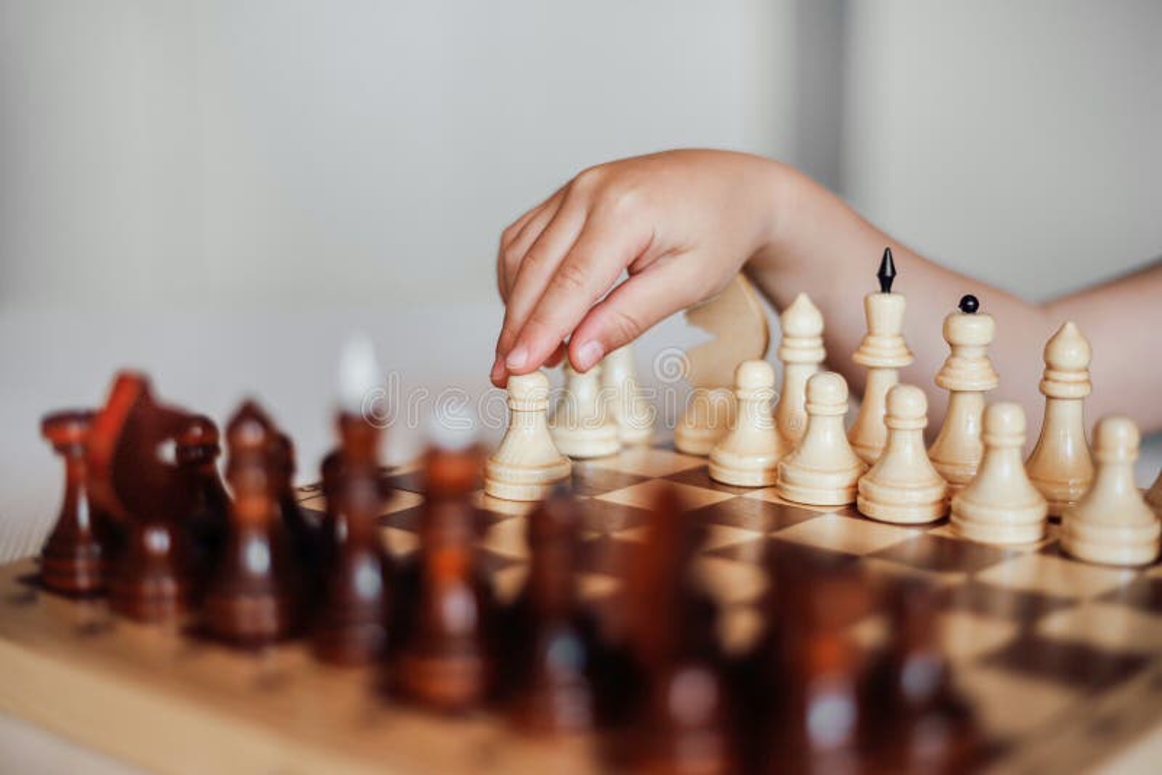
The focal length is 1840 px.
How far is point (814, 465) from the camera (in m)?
0.631
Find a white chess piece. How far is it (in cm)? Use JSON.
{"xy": [963, 394], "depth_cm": 63.9}
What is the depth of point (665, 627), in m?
0.446
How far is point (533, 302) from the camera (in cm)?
66.3
